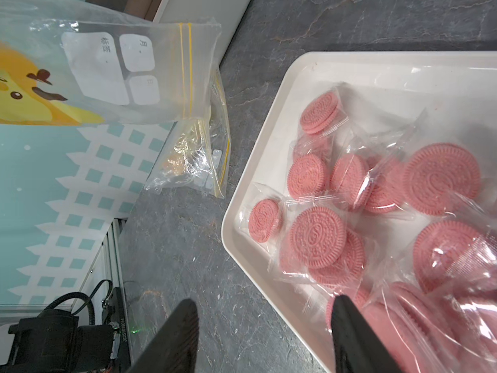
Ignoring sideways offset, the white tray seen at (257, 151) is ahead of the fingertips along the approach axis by 24 cm.
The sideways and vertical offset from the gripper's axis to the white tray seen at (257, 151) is 1 cm to the left and 4 cm down.
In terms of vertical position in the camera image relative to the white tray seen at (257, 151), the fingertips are further down.
